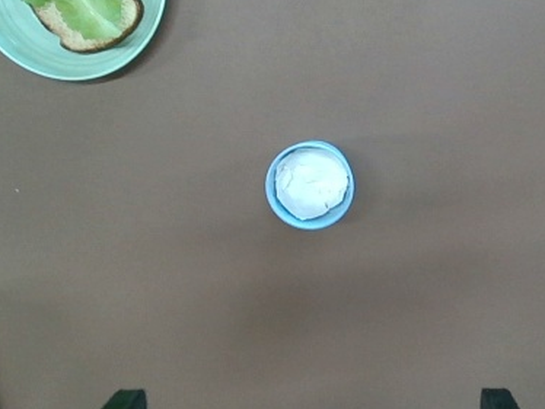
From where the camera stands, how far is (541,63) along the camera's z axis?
1.788ft

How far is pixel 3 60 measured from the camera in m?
0.625

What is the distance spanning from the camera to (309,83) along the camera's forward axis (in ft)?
1.918

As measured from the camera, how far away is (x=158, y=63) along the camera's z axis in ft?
1.977

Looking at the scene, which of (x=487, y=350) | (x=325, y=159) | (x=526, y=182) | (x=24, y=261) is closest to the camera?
(x=325, y=159)

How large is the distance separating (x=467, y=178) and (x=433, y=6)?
0.596 feet

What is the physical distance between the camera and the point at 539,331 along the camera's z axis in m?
0.606

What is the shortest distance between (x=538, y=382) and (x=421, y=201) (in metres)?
0.256

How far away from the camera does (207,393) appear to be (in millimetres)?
679

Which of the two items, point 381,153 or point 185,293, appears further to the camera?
point 185,293

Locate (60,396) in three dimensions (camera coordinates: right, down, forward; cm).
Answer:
(-24.5, 22.5, 70.5)

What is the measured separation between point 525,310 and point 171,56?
47.3 centimetres

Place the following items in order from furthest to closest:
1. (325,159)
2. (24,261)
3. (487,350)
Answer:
(24,261)
(487,350)
(325,159)

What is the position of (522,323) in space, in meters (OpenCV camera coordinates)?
(0.281, 0.135, 0.607)

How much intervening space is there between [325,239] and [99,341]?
0.942 feet

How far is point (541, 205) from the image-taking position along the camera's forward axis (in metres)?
0.576

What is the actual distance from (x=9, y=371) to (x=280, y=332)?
32.1 cm

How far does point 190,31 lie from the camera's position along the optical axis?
59.1cm

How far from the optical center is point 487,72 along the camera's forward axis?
555 millimetres

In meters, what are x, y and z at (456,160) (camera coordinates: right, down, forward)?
(0.196, -0.046, 0.579)

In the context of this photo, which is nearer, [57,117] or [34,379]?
[57,117]

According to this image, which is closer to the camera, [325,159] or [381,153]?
[325,159]

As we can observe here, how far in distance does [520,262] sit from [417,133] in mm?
185
